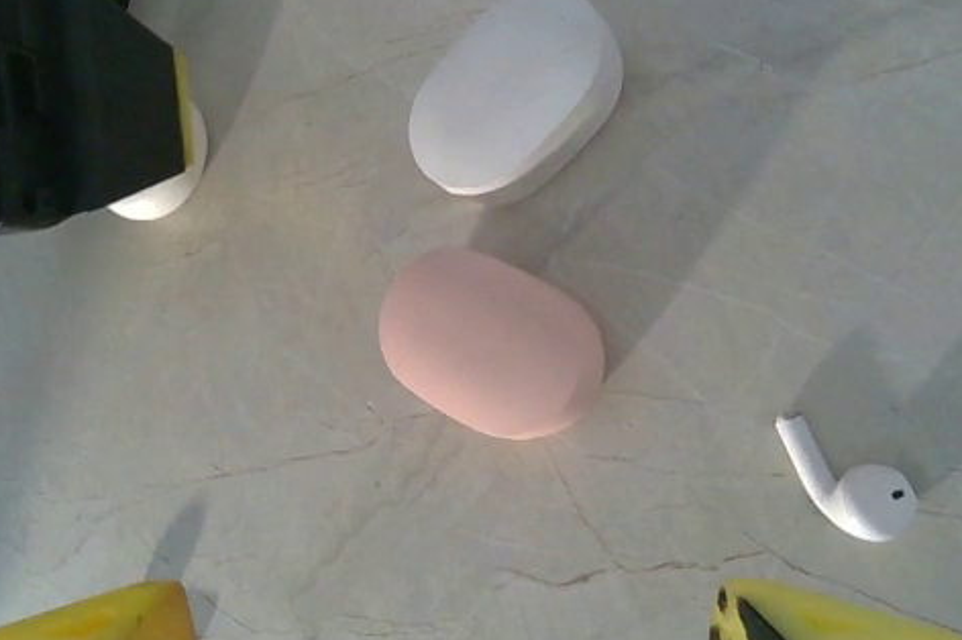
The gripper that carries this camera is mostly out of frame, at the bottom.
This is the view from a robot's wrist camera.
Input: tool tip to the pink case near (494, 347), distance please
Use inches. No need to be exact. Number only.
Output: 4
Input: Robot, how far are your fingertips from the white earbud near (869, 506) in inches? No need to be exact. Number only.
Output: 5
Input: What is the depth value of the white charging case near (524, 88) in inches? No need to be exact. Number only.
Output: 8
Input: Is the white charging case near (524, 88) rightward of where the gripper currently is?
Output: Yes
